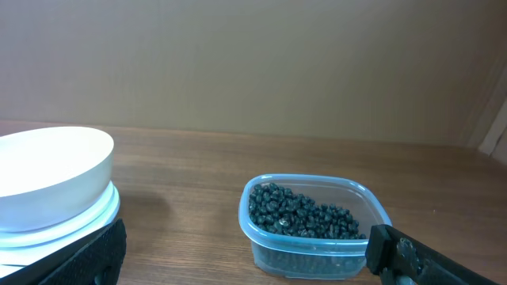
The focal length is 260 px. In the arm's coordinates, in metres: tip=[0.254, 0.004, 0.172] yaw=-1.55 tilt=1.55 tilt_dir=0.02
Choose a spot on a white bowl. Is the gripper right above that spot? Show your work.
White bowl: pixel (55, 158)
Where the gripper would land: below the image
Offset right in the image ≈ -0.278 m
Offset up in the image ≈ 0.249 m
Image right, in the arm's axes = (cos(yaw), sin(yaw)) = (cos(-1.55), sin(-1.55)) = (0.021, -1.000)
Image up, in the arm's axes = (-sin(yaw), cos(yaw)) = (1.000, 0.021)
Move = offset right × image right + offset up × image up = -0.278 × (0.021, -1.000) + 0.249 × (1.000, 0.021) = (0.243, 0.283) m
New position = tip + move = (0.254, 0.004) + (0.243, 0.283) = (0.497, 0.287) m
Distance to move = √(0.243² + 0.283²) = 0.373 m
Lined up (within 0.02 m)? 0.373 ≥ 0.02, so no
